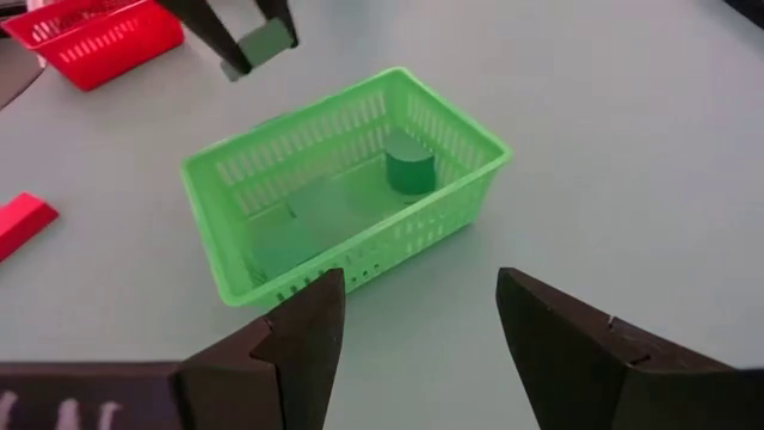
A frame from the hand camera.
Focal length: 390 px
Sweeping across the picture rightward, which of the red block near (28, 214) or the small green block near (288, 246) gets touched first?
A) the red block
B) the small green block

A) the red block

If a crop box centered on the small green block near (288, 246) were slid until it was centered on the red block near (28, 214), would it slide right or left?
A) right
B) left

B) left

